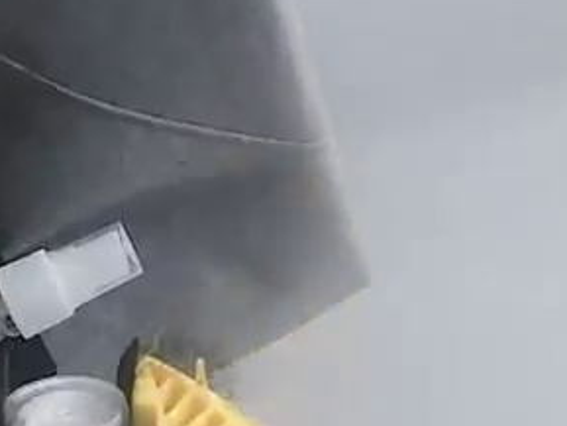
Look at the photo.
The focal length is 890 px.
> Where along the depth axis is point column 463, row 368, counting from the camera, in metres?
0.98 metres
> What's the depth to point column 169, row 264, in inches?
22 inches
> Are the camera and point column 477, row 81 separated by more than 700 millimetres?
Yep
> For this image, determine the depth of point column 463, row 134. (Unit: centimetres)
123 centimetres
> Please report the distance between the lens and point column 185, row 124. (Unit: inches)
19 inches
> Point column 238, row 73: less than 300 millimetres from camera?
Nope
